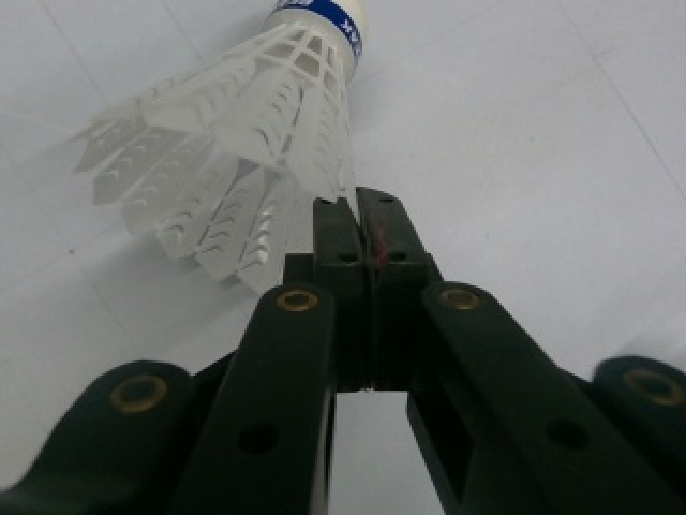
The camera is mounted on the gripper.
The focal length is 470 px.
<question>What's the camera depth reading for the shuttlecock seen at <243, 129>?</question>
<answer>112 mm</answer>
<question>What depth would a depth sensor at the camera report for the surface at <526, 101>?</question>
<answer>159 mm</answer>
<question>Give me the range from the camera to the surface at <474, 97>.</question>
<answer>155 mm</answer>
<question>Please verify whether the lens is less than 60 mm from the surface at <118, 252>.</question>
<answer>No</answer>
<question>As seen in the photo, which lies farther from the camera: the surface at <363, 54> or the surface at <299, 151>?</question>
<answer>The surface at <363, 54></answer>
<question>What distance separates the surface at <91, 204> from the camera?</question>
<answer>126 mm</answer>
